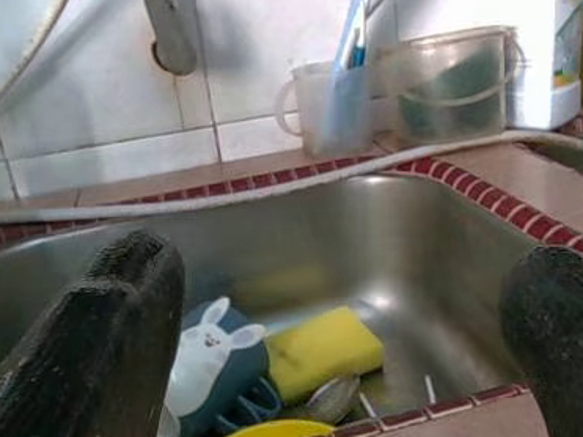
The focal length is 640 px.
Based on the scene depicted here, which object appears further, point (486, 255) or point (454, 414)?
point (486, 255)

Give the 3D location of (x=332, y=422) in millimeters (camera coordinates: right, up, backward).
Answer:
(31, -156, -481)

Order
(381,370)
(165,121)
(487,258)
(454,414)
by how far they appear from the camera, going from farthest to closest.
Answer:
(165,121), (381,370), (487,258), (454,414)

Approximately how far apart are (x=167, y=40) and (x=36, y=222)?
0.605 ft

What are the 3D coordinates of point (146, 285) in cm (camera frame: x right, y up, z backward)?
(-1.9, -0.9, -8.4)

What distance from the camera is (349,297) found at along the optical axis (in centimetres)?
59.4

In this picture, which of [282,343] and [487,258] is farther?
[282,343]

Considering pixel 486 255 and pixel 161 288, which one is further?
pixel 486 255

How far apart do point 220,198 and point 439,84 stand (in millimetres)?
207

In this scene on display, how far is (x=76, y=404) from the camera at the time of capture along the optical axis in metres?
0.061

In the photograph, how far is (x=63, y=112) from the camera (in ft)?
1.871

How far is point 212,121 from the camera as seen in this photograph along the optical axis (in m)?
0.608

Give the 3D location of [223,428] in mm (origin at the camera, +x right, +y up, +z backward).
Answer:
(-51, -158, -472)

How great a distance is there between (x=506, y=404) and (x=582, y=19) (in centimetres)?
46.4

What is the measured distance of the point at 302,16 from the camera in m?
0.595

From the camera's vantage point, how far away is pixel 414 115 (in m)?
0.541

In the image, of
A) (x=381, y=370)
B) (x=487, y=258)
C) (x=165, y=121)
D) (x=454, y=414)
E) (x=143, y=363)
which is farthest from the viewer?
(x=165, y=121)

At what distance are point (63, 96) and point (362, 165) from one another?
0.274 meters

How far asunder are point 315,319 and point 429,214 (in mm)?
140

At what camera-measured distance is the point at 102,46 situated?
560mm

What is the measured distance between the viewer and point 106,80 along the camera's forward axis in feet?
1.871

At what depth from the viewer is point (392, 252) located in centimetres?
57.2

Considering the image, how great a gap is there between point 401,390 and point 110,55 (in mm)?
384
